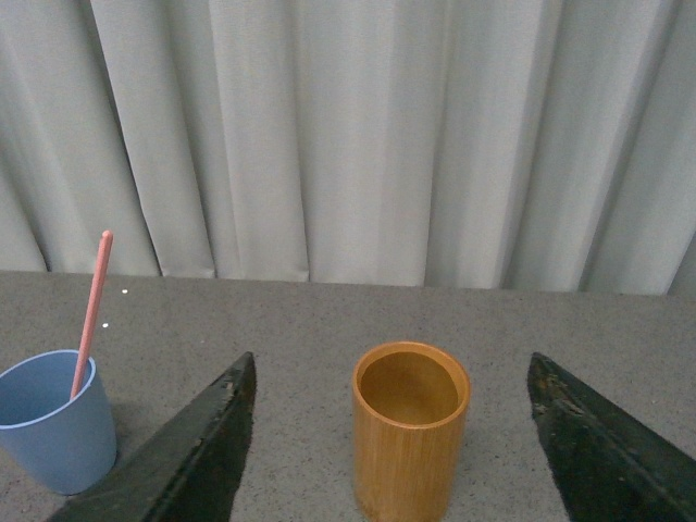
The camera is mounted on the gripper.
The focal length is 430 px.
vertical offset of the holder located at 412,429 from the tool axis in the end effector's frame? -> Down 16.9 cm.
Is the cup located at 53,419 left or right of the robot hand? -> Left.
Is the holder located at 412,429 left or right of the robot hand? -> Right.
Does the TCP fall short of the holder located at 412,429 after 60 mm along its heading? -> Yes.
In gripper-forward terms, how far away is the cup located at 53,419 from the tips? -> Approximately 14.0 cm.
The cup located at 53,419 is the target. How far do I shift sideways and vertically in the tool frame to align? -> Left 22.5 cm, down 18.6 cm.
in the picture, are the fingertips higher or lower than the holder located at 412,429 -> Higher.
